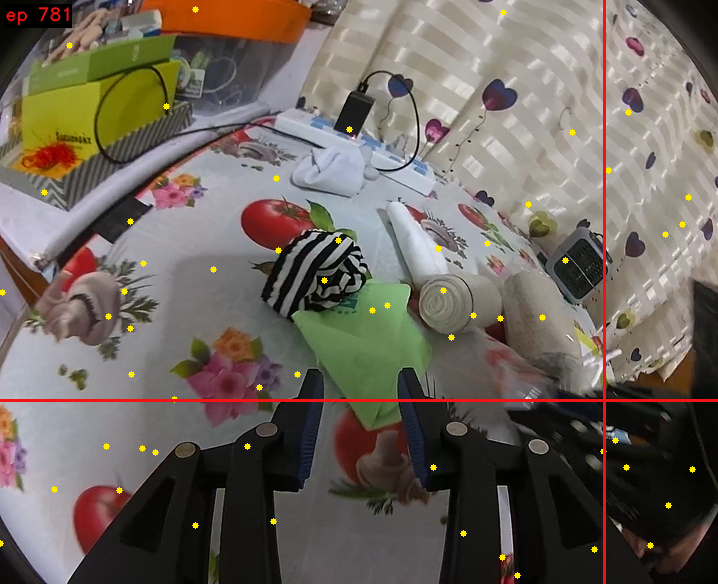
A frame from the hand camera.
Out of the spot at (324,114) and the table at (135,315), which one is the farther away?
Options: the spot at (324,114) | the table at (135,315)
the spot at (324,114)
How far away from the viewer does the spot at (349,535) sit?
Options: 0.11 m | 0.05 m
0.11 m
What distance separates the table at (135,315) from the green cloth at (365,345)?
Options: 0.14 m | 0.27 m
0.14 m
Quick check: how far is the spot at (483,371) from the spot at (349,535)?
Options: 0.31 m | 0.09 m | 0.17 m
0.17 m
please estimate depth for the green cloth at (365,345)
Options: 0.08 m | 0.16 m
0.16 m
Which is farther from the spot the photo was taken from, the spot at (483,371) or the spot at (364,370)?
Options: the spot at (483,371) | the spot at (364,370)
the spot at (483,371)
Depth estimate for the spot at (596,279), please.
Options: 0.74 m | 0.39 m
0.39 m
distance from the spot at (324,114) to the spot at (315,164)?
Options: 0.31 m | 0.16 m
0.31 m
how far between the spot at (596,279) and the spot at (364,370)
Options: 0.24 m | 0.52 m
0.52 m
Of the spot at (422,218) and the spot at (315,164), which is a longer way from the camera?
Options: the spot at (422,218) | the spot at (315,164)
the spot at (422,218)
